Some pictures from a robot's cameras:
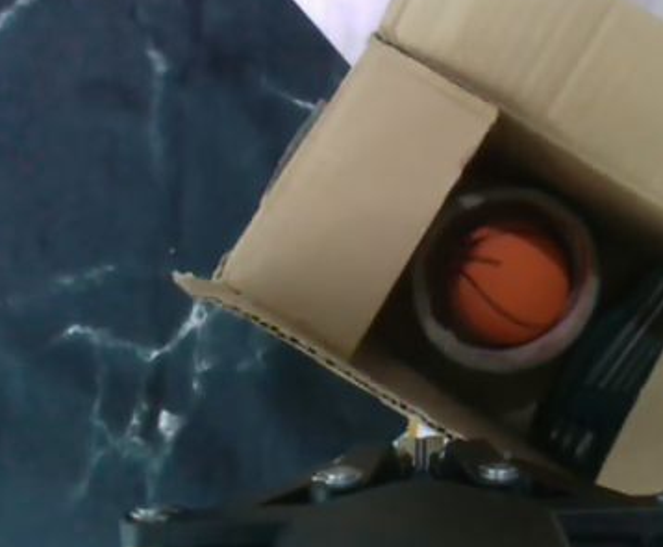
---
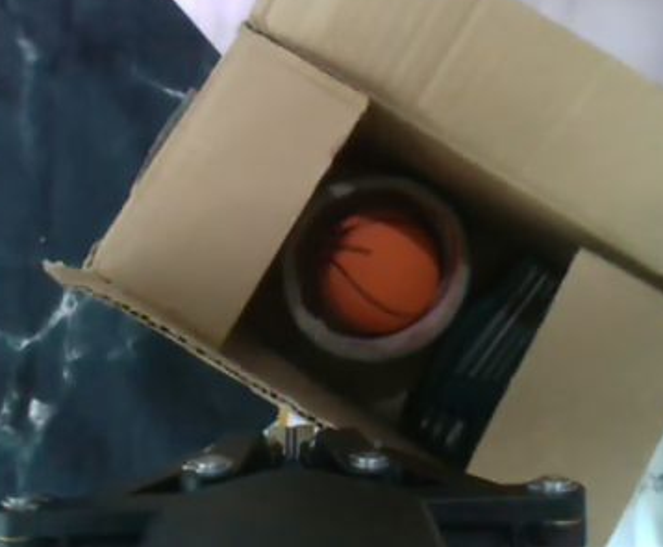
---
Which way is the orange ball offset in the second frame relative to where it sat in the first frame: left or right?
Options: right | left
left
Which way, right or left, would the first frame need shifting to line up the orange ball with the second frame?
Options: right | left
left
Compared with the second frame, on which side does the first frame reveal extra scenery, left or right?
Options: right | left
left
